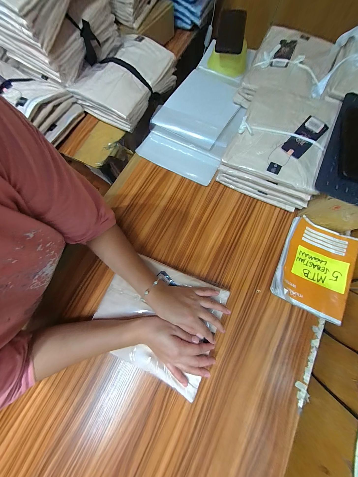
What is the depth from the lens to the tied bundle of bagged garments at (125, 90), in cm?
46.7
